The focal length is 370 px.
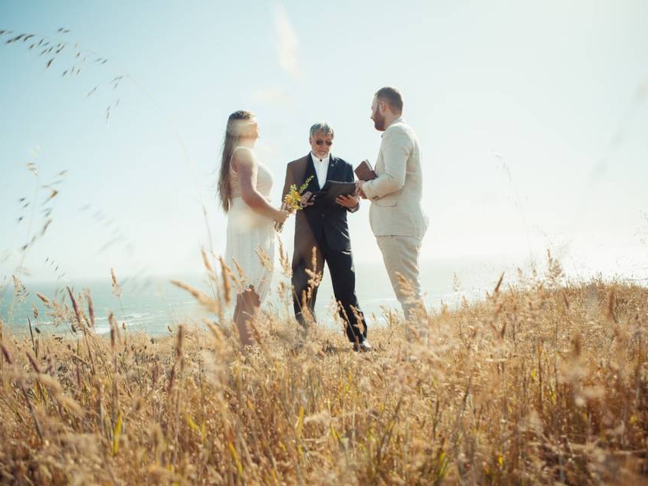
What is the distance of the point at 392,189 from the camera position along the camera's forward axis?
3.49 meters

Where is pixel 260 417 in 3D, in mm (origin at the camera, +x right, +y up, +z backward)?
(-284, -783, -1653)

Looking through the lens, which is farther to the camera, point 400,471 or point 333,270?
point 333,270

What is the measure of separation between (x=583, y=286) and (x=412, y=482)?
7.23 m

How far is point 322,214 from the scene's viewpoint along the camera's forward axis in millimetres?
4621

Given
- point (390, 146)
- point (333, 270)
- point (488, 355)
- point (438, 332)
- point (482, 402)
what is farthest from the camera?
point (333, 270)

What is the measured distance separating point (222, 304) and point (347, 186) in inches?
134

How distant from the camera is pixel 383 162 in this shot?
3.68 metres

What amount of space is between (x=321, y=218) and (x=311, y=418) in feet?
12.0

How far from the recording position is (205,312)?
3.33ft

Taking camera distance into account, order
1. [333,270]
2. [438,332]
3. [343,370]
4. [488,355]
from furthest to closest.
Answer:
[333,270] → [343,370] → [488,355] → [438,332]

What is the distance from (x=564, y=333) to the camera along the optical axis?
221 centimetres

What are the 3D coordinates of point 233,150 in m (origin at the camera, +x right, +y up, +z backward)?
(-0.91, 0.93, -3.69)

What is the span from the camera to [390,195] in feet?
11.9

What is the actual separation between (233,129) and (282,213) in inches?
39.7

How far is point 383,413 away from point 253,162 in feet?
8.93

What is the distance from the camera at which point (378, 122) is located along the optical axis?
382cm

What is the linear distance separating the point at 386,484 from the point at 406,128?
120 inches

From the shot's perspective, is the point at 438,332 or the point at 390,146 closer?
the point at 438,332

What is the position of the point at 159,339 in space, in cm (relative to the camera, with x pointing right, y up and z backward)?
(-371, -216, -827)

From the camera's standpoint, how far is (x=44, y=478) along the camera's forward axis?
4.05 feet

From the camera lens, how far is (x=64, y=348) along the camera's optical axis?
466cm
